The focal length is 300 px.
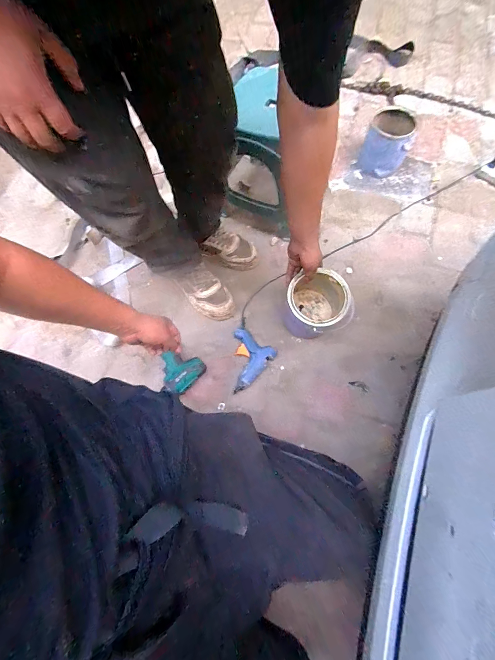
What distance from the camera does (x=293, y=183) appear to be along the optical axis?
1.900ft

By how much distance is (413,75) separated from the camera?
1.219m

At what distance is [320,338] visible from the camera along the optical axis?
0.878m

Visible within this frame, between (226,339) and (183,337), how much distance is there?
13.2 cm

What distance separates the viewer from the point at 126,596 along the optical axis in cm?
30.4

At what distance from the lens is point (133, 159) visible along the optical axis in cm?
50.3

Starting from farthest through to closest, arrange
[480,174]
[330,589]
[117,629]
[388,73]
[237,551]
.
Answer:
[388,73], [480,174], [330,589], [237,551], [117,629]

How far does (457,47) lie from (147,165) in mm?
1565

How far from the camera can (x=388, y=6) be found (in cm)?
135.0

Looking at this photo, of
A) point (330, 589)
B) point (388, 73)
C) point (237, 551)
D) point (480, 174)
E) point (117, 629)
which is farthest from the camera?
point (388, 73)

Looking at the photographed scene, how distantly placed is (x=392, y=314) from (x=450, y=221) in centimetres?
40.9

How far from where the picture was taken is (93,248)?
1074 mm

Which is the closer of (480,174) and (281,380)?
(281,380)

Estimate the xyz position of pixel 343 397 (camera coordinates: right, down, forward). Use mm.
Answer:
(266, 187, 823)

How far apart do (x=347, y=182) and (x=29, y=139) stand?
1.019m

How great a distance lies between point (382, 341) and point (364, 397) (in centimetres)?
17.2

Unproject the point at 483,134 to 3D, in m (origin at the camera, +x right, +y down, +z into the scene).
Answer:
(0.880, -0.728, 1.102)

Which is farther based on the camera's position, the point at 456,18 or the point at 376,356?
the point at 456,18

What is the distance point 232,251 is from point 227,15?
163.4 centimetres

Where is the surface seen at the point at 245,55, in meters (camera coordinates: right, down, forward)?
(-0.009, -1.166, 1.259)

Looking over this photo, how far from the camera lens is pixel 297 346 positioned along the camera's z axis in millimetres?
879

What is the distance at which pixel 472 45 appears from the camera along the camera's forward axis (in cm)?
124.0

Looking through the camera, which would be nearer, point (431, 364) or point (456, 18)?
point (431, 364)
